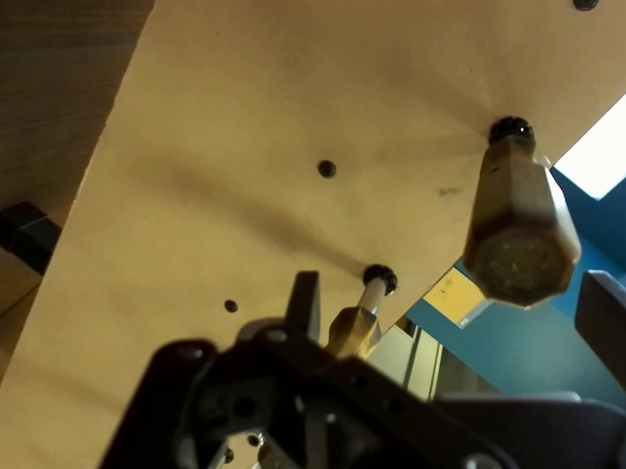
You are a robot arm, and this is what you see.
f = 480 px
closer to viewer the spot at pixel (59, 341) vs the spot at pixel (183, 413):
the spot at pixel (183, 413)
farther from lens, the spot at pixel (258, 288) or the spot at pixel (21, 389):
the spot at pixel (21, 389)
the spot at pixel (70, 372) depth from viewpoint:
21.4 in
the spot at pixel (63, 320) z distance from camera:
20.1 in
